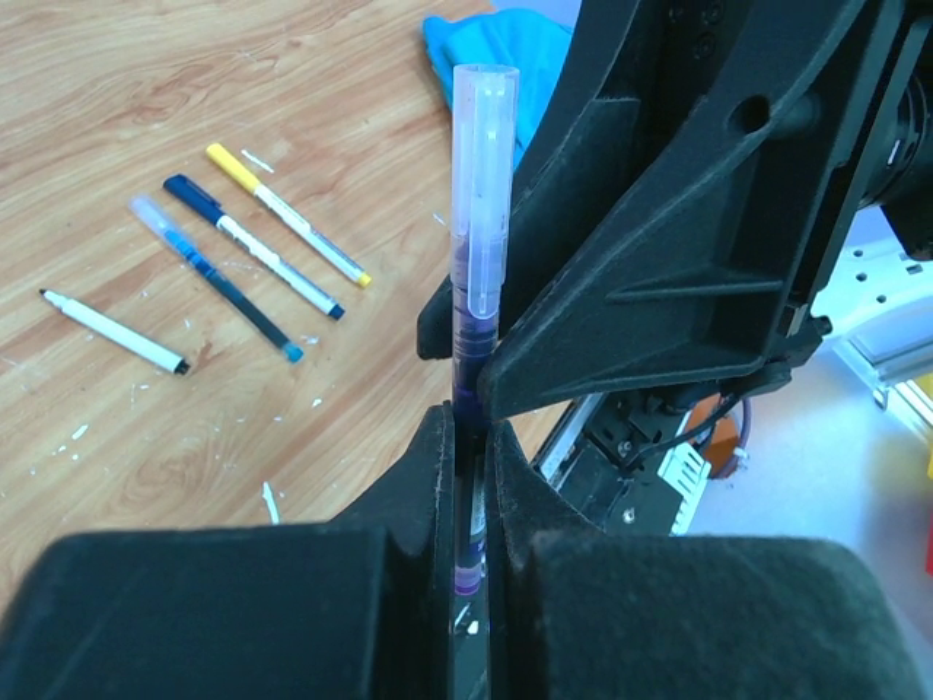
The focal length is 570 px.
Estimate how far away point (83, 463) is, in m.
0.290
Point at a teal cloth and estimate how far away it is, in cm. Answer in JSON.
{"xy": [522, 40], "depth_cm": 54.6}
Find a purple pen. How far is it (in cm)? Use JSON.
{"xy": [484, 88], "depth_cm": 8.7}
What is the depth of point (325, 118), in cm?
45.6
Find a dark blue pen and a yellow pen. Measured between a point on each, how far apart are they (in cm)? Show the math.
Dark blue pen: at (143, 207), depth ≈ 35.4 cm
Yellow pen: at (219, 153), depth ≈ 38.7 cm
Difference in the image plane ≈ 5.6 cm
Depth difference = 38.7 - 35.4 = 3.3 cm
Distance = sqrt(difference in the image plane^2 + depth difference^2) = sqrt(5.6^2 + 3.3^2) = 6.5 cm
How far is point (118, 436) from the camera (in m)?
0.302
